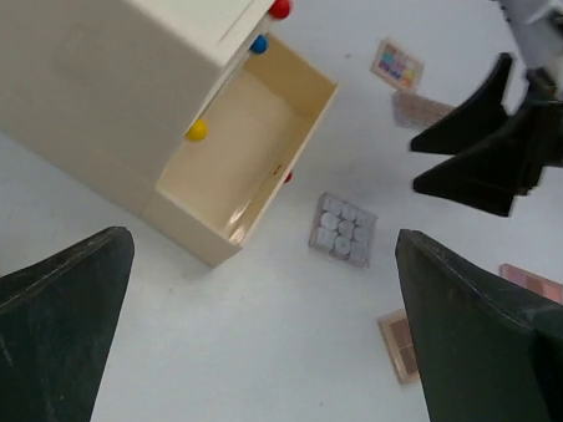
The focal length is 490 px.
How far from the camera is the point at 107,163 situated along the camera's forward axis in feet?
1.24

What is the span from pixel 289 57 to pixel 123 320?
1.011 feet

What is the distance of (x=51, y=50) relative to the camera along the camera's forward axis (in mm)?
286

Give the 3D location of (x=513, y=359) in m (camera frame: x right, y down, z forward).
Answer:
(0.036, 0.023, 0.076)

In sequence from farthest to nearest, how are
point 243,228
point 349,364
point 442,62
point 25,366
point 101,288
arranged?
1. point 442,62
2. point 349,364
3. point 243,228
4. point 101,288
5. point 25,366

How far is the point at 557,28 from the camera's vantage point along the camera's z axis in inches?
13.77

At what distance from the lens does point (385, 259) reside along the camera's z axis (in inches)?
21.90

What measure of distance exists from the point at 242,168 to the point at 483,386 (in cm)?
44.2

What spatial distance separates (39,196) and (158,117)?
183 millimetres

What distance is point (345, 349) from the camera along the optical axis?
1.628 feet

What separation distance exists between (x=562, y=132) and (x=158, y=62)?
31.0 centimetres

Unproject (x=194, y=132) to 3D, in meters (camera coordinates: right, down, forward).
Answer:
(-0.066, -0.060, 0.369)

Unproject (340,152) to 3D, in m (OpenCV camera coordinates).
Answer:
(0.071, -0.070, 0.584)

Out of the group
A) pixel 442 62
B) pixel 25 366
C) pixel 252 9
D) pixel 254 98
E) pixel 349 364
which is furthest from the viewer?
pixel 442 62

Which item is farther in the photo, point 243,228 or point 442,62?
point 442,62

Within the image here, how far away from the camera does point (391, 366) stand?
0.51m

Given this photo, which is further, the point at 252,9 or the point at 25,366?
the point at 252,9

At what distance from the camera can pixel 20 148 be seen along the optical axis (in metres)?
0.42

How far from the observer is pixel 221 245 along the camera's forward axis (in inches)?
16.45

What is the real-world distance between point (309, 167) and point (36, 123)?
28.9 cm

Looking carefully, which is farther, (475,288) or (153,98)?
(153,98)

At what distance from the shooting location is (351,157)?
0.59m

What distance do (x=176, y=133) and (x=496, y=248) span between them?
1.607 ft
